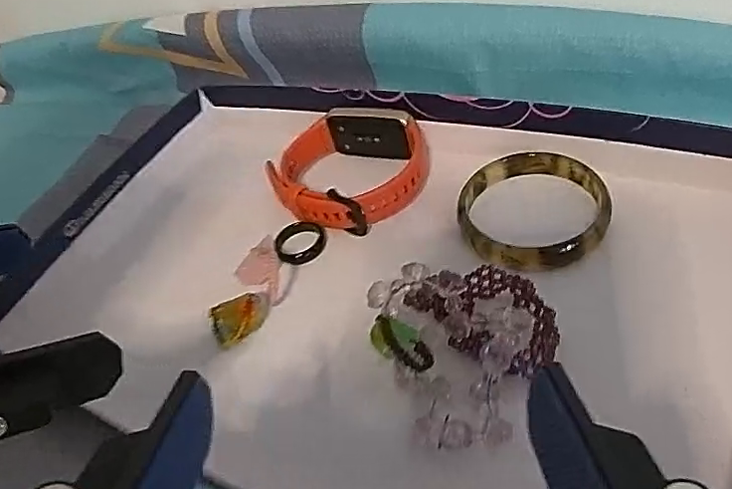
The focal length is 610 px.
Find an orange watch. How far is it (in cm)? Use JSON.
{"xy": [375, 134], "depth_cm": 27.9}
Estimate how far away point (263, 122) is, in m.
0.32
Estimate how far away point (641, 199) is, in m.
0.23
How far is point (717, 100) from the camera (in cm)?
25.6
